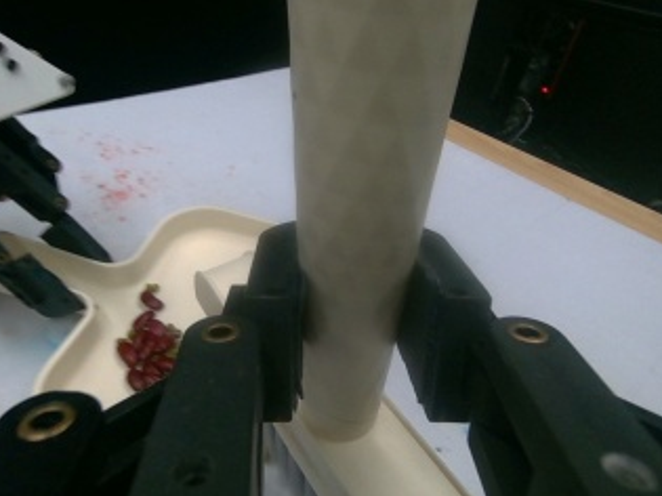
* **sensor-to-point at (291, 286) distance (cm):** 7.9
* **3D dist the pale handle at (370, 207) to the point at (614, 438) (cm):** 4.3
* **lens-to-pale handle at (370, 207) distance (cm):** 7.2
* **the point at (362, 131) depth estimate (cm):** 6.4
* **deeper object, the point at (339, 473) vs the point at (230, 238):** point at (230, 238)
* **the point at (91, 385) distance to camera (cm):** 21.8
